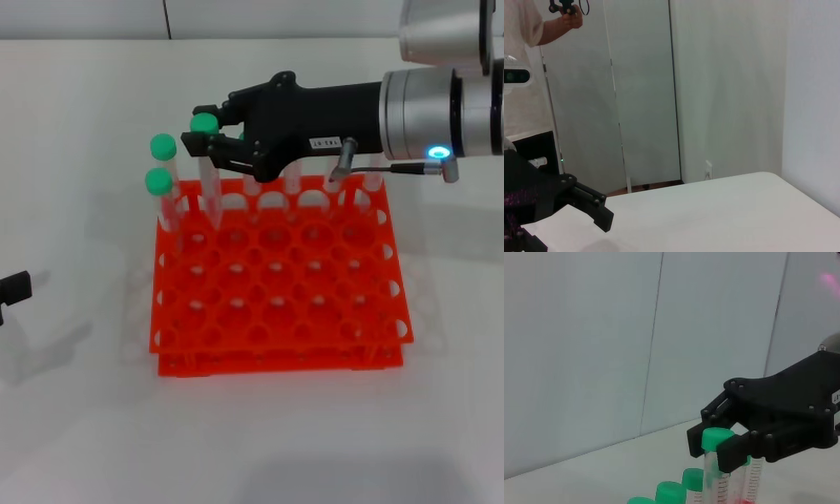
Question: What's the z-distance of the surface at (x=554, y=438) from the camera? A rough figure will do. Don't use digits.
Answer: Sixty-four centimetres.

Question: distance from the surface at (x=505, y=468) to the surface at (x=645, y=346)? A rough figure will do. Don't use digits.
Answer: Twenty-six centimetres.

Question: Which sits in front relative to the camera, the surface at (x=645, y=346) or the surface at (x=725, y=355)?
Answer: The surface at (x=645, y=346).

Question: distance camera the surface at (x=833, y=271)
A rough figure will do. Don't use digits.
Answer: Ninety-seven centimetres.

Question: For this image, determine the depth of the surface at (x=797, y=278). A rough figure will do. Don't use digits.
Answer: One hundred one centimetres.

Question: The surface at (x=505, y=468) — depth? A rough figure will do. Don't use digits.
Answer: Fifty-nine centimetres.

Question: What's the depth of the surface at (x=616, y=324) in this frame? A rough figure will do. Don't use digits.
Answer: Sixty-eight centimetres.

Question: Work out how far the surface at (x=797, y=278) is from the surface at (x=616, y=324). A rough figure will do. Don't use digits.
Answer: Forty-six centimetres.

